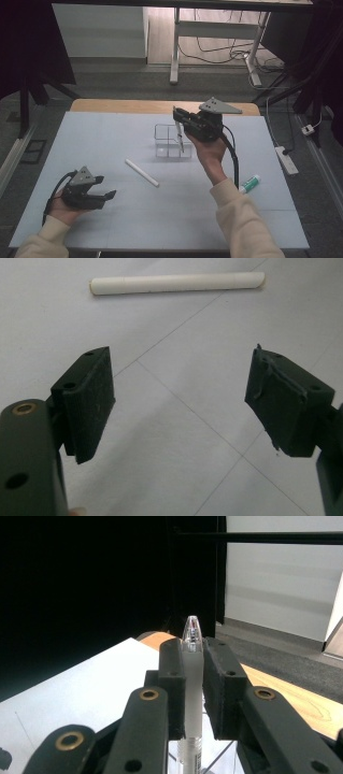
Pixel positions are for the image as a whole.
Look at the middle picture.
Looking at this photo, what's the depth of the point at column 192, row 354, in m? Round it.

0.17 m

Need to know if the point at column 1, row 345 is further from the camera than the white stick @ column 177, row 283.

no

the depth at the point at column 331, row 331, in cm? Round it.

19 cm

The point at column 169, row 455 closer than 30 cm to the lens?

yes

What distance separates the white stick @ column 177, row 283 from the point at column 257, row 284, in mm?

68 mm

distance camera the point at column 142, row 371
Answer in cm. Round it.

16 cm

